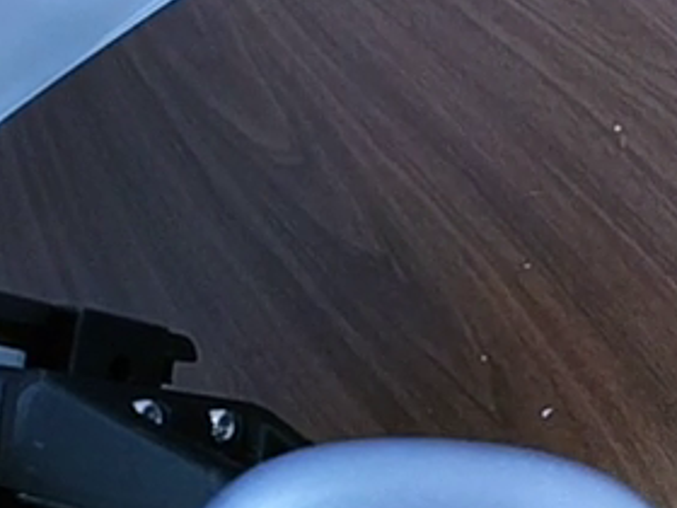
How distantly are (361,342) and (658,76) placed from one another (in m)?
0.212

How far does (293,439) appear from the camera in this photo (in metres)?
0.161

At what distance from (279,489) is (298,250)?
1.066 feet

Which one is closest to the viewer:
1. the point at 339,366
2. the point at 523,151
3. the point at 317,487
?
the point at 317,487

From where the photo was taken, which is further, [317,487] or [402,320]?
[402,320]

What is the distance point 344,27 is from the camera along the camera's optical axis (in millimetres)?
480

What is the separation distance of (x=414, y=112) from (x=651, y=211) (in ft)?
0.451

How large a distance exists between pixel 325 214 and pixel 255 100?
9.4 cm

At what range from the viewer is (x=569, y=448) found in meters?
0.336

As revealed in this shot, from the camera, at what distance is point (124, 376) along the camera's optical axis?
6.80 inches

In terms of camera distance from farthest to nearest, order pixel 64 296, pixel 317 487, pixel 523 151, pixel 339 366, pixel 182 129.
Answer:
pixel 182 129 > pixel 64 296 > pixel 523 151 > pixel 339 366 > pixel 317 487

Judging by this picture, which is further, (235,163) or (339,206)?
(235,163)

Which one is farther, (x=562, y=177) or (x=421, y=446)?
(x=562, y=177)

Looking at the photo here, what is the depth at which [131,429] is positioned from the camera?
4.93 inches

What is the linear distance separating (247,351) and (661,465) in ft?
0.654

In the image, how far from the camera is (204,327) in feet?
1.335

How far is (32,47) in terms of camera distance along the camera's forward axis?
1.830 feet

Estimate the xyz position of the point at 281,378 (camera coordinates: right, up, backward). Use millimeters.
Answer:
(-27, -59, -384)

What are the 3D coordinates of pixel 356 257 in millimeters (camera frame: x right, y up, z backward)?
(9, -2, -405)

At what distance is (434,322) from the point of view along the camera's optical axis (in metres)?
0.379

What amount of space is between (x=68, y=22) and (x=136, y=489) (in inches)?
20.23

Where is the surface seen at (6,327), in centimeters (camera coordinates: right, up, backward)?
(-6.5, -1.5, -15.1)

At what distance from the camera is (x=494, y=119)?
1.385 ft
